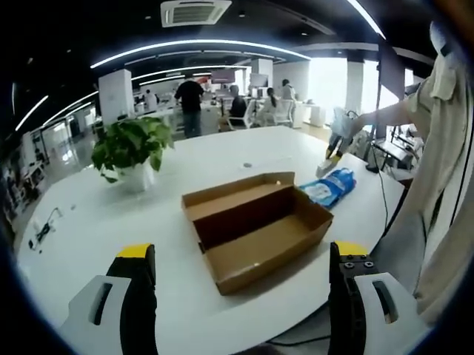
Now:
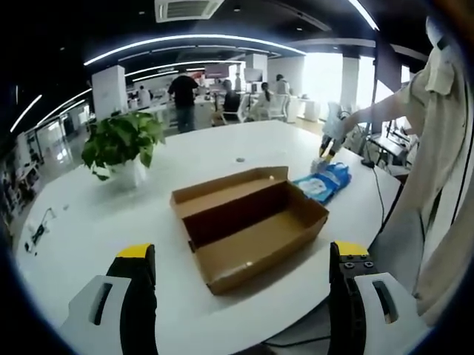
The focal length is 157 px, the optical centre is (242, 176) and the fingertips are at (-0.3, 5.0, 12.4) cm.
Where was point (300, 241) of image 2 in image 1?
[305, 244]
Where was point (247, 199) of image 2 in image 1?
[255, 203]
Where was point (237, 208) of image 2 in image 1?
[245, 212]
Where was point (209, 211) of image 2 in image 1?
[219, 214]
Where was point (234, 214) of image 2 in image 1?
[243, 218]
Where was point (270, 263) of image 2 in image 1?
[277, 264]
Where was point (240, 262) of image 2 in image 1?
[248, 263]
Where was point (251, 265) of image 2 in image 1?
[258, 265]
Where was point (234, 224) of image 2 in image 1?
[242, 227]
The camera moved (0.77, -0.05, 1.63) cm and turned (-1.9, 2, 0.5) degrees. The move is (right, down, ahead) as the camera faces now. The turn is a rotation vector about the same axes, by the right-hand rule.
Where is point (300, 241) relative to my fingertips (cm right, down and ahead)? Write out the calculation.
Same point in image 1: (305, 244)
Lens distortion: too large to triangulate
Estimated depth ~ 28.8 cm
Right of the camera ~ 11.8 cm
Down from the camera ~ 13.5 cm
Offset = (right, down, depth) - fingertips = (11.8, 13.5, 28.8) - (-0.3, 5.0, 12.4) = (12.1, 8.5, 16.4) cm
Would closing now pinch that exact spot? no
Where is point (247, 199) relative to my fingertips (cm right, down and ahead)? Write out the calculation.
Same point in image 1: (255, 203)
Lens distortion: small
Without the rotation = (255, 203) rotated by (1.9, -2, -0.5) degrees = (250, 198)
Disparity in x = 250 - 247 = 3 px, too small to triangulate
Estimated depth ~ 37.1 cm
Right of the camera = (x - centre x) * depth / focal length = (247 - 242) * 37.1 / 157 = 1.2 cm
Down from the camera = (y - centre y) * depth / focal length = (199 - 176) * 37.1 / 157 = 5.4 cm
Offset = (right, down, depth) - fingertips = (1.2, 5.4, 37.1) - (-0.3, 5.0, 12.4) = (1.5, 0.4, 24.7) cm
Would closing now pinch that exact spot? no
